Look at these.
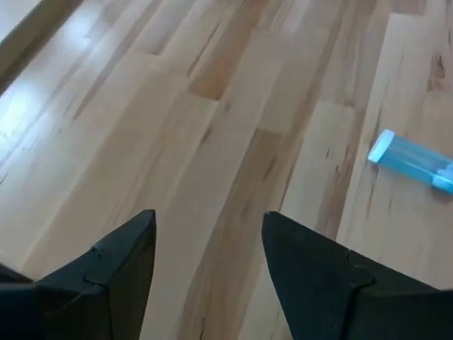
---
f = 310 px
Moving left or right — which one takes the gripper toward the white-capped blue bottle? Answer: right
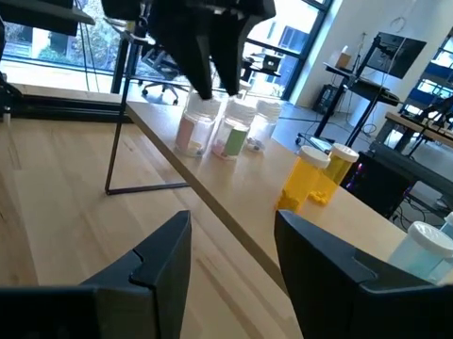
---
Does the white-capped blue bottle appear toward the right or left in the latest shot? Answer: right
